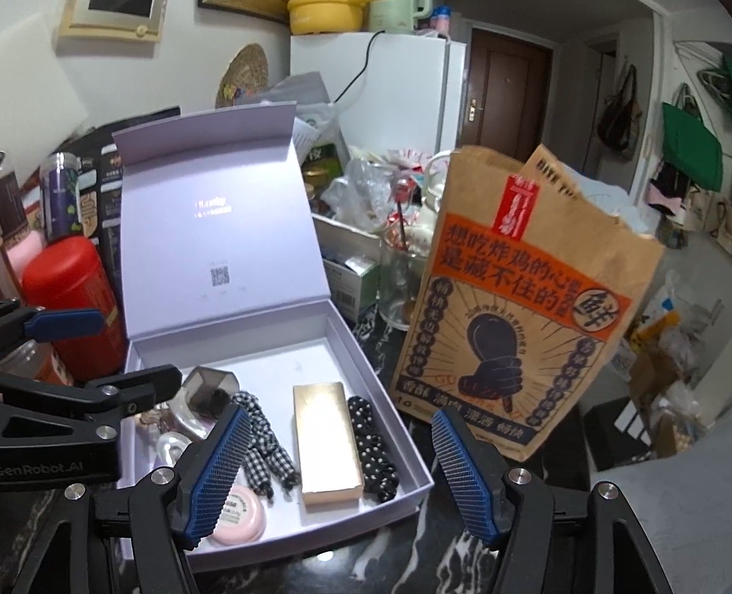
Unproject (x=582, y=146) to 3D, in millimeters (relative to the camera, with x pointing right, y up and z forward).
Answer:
(1962, 1386, 2262)

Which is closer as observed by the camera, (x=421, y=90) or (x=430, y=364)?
(x=430, y=364)

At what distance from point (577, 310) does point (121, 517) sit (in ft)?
0.798

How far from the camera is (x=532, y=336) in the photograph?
0.685 feet

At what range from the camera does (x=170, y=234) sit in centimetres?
30.6

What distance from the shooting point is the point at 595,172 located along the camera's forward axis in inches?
83.03

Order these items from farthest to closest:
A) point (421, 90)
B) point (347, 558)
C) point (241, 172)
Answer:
point (421, 90), point (241, 172), point (347, 558)

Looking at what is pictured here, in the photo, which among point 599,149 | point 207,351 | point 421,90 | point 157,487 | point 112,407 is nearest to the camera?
point 157,487

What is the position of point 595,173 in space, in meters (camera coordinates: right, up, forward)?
(1.841, 1.012, 2.010)

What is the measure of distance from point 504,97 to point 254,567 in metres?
3.981

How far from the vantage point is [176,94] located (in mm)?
524

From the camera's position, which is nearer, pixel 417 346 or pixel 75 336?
pixel 75 336

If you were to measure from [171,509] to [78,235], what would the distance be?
1.243 ft

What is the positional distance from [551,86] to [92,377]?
3968 millimetres

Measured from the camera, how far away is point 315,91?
461 mm

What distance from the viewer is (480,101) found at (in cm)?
300.3

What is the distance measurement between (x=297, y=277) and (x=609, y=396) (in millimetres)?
432

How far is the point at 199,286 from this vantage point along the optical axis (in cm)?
30.6

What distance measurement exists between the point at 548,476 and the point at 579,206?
252 mm

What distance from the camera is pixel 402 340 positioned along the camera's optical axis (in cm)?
39.1

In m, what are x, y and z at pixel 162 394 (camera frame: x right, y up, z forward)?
(-0.095, -0.045, 0.128)

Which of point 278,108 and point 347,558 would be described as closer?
point 347,558

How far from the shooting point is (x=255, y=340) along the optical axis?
0.337 metres
